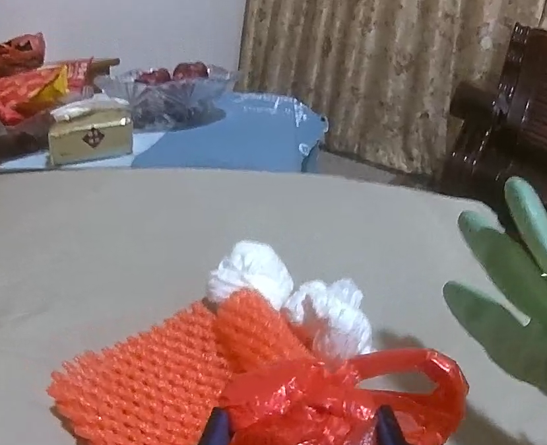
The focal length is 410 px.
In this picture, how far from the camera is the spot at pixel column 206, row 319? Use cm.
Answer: 22.1 centimeters
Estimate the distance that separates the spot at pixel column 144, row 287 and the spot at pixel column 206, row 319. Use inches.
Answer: 3.3 inches
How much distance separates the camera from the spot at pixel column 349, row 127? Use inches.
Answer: 88.2 inches
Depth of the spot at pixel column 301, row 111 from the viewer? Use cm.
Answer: 100.3 centimeters
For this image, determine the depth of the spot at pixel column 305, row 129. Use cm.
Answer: 96.5 centimeters
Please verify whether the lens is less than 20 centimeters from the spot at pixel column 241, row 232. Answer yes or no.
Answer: No
